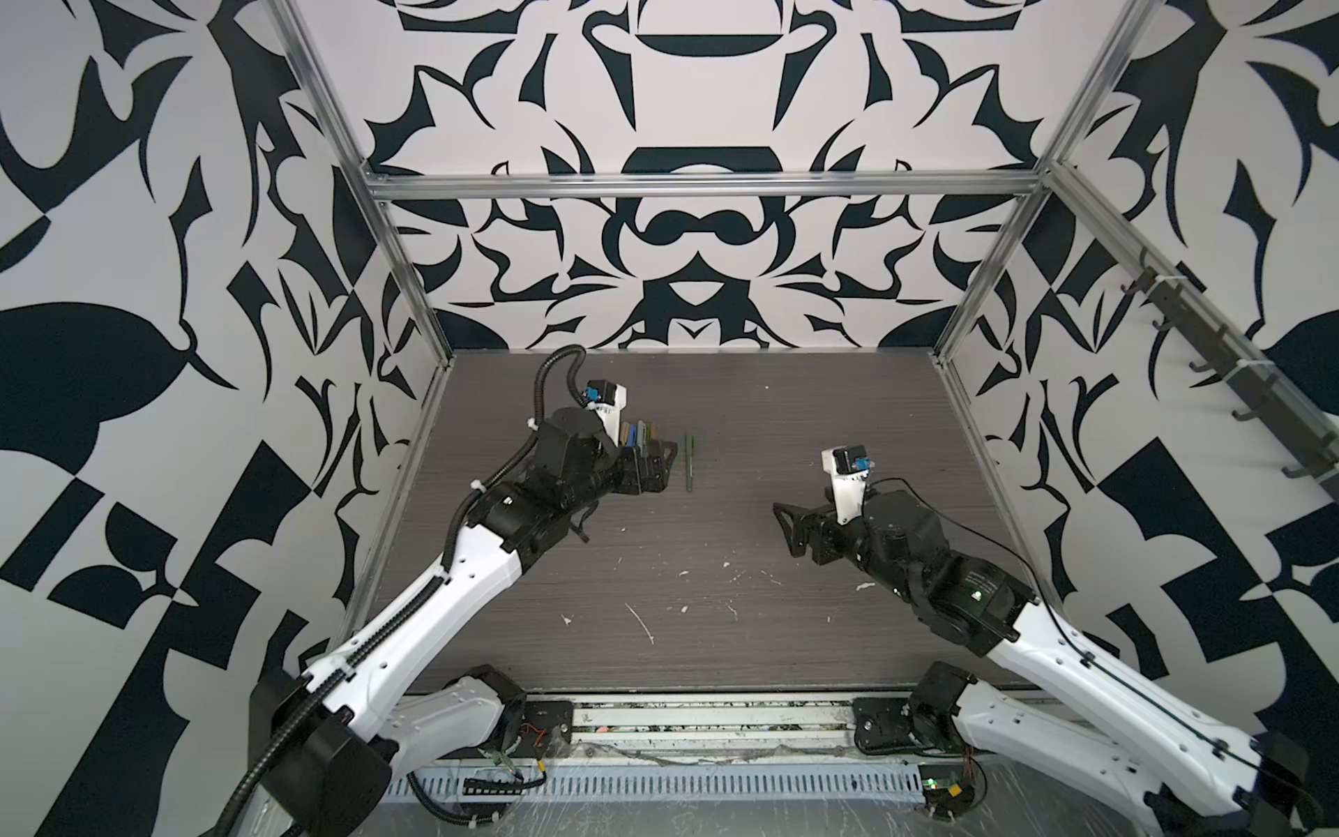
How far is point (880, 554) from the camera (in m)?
0.57
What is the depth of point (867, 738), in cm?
74.0
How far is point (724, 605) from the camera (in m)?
0.87
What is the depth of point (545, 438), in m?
0.55
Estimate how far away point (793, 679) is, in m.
0.80
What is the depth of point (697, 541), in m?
0.94
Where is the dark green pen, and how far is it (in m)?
(715, 448), 1.074 m
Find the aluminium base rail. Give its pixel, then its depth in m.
(736, 734), 0.751 m
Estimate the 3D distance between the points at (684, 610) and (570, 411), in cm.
44.8
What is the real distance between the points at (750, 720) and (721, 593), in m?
0.19
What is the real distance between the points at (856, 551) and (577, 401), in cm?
37.7
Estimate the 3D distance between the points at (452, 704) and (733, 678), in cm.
40.8
